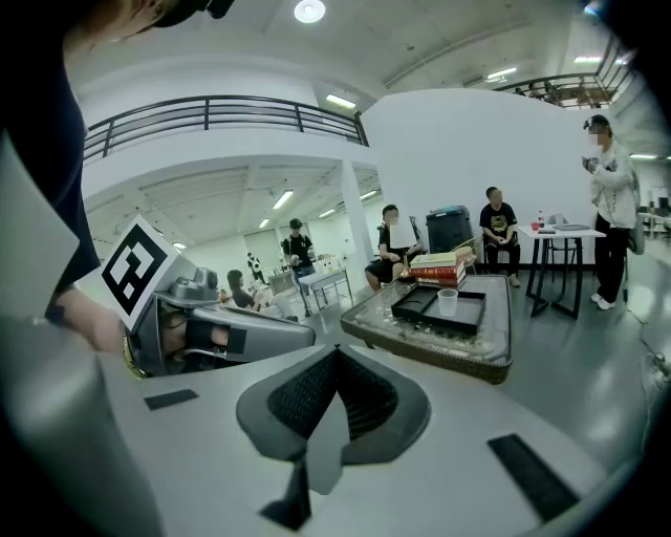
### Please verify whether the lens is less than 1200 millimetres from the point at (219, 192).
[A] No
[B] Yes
A

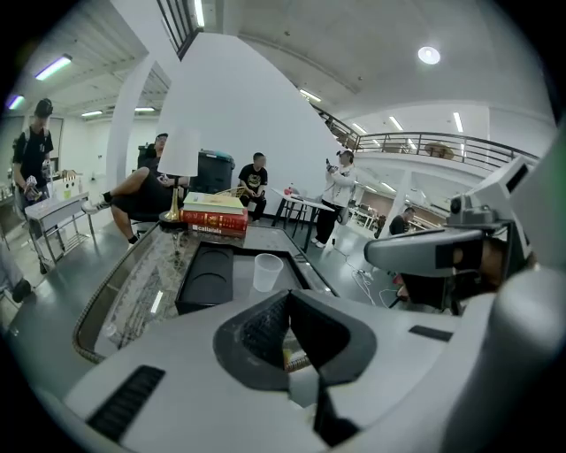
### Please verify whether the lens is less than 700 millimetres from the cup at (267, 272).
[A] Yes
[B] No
A

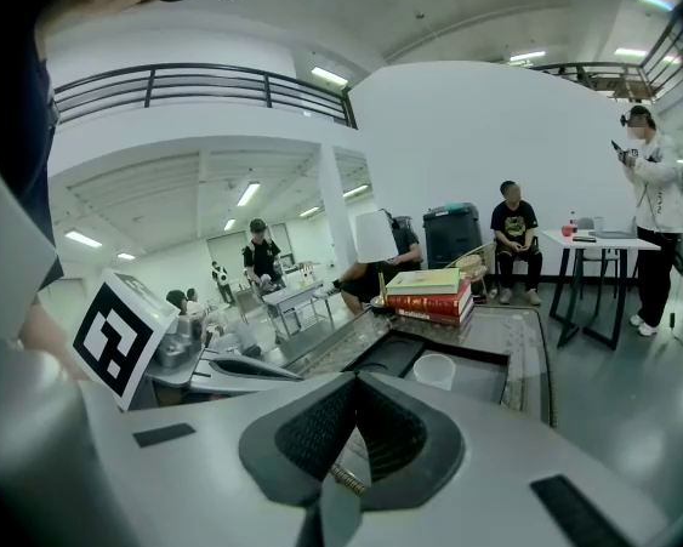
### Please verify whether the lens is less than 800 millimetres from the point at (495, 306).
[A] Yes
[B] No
A

